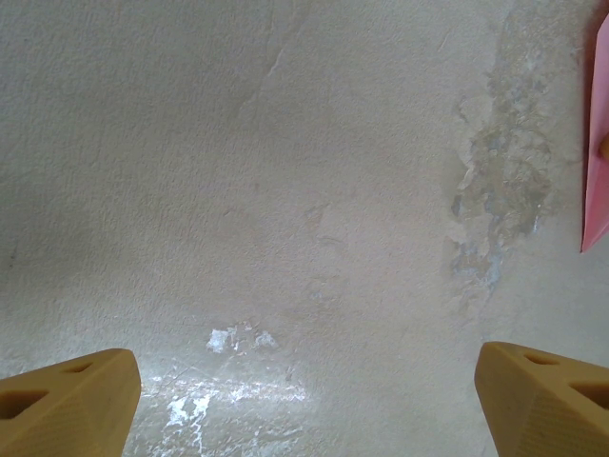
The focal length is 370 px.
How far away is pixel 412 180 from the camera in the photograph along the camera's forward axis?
175mm

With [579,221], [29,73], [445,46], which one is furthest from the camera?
[579,221]

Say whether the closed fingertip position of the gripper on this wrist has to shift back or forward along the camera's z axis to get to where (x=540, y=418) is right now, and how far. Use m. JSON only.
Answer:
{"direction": "back", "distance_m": 0.024}

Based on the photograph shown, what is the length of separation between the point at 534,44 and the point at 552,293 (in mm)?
156

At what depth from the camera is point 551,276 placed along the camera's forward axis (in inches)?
9.46

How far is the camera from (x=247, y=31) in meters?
0.130

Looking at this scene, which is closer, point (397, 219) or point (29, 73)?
point (29, 73)

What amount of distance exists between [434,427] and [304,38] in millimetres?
215

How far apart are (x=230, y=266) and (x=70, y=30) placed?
0.295 ft

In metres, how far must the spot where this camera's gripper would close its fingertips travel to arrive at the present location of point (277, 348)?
0.066

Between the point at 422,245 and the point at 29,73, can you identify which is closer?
the point at 29,73

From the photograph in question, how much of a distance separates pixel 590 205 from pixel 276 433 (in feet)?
0.805

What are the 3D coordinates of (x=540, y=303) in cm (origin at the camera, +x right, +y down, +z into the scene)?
(15.6, 5.0, 24.0)

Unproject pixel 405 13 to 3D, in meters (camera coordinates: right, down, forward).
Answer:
(0.045, -0.091, 0.158)

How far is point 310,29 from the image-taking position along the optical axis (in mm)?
141

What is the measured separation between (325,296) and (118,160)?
98mm

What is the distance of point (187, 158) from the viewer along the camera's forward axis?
0.422 ft

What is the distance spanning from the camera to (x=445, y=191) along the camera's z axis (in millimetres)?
186

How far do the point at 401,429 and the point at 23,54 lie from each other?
229mm

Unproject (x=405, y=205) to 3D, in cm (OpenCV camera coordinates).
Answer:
(5.0, -1.0, 17.5)

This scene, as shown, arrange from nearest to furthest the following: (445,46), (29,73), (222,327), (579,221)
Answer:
(29,73), (222,327), (445,46), (579,221)

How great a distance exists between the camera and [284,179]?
0.478 ft

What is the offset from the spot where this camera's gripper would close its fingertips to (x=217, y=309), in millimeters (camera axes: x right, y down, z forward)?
(-33, -2, 49)

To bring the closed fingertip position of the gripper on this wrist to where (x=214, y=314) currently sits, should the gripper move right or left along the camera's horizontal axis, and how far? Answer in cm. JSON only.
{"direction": "left", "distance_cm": 3.4}

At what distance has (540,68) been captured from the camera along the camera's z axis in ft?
0.666

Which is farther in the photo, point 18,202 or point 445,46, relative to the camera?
point 445,46

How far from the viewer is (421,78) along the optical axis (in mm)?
167
